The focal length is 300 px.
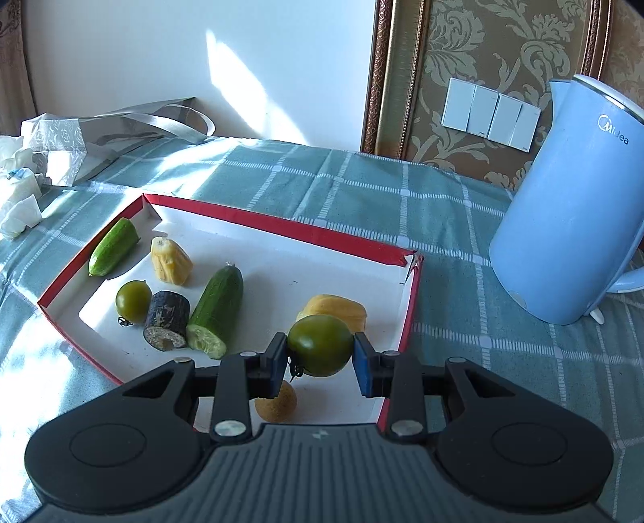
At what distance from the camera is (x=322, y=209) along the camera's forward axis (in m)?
0.338

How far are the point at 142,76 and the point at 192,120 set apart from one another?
0.853 ft

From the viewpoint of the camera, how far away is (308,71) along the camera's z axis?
504mm

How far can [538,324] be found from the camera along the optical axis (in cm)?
24.3

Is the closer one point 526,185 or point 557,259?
point 557,259

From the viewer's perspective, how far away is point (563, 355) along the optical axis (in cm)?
21.4

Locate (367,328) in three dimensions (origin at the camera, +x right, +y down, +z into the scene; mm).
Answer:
(38, 48, 233)

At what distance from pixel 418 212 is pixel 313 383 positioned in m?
0.245

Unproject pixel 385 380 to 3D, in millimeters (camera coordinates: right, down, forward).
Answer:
(22, 37, 93)

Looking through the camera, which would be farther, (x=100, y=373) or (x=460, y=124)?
(x=460, y=124)

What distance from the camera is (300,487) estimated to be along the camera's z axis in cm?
4.1

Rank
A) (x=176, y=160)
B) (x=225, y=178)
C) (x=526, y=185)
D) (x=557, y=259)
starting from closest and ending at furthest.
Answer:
(x=557, y=259) < (x=526, y=185) < (x=225, y=178) < (x=176, y=160)

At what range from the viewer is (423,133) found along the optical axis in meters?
0.463

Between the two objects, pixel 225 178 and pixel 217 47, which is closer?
pixel 225 178

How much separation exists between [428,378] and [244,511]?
6.9 cm

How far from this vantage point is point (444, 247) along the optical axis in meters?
0.308

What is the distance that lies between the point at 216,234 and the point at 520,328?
322 mm

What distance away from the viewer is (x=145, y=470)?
3.8 centimetres

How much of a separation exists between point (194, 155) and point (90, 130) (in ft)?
1.061

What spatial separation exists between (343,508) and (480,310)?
262mm

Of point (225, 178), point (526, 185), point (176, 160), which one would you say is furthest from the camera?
point (176, 160)

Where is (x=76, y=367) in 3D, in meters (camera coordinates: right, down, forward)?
(-0.214, 0.088, 0.189)

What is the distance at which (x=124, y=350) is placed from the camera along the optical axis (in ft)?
0.677
